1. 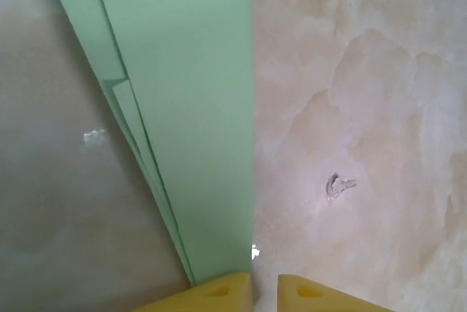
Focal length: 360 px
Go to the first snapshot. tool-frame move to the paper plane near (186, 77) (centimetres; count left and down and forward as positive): (1.6, -5.5, 0.5)
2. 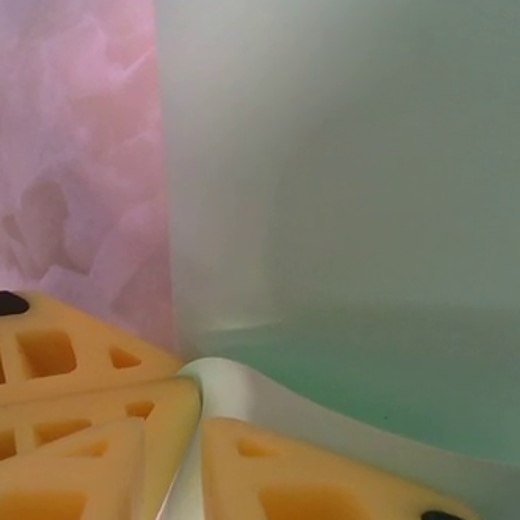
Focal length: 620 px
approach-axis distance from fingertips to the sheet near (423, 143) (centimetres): 0.9
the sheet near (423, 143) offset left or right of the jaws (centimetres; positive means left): -3.3
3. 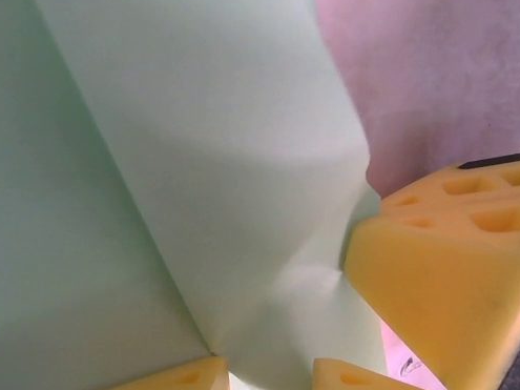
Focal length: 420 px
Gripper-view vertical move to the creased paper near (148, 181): up
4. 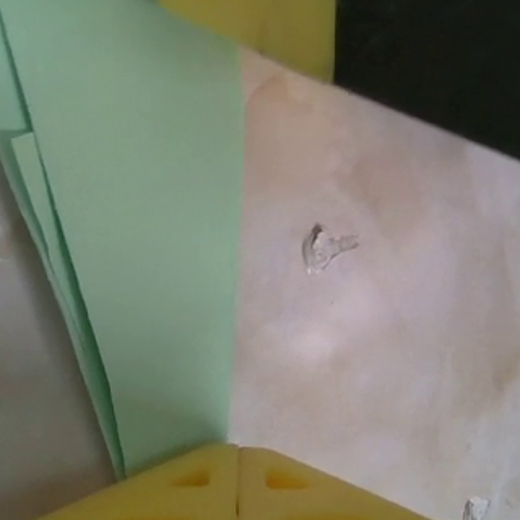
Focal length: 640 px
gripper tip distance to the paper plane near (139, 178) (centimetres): 4.6
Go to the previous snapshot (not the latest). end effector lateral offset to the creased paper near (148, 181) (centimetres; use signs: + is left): 2.1
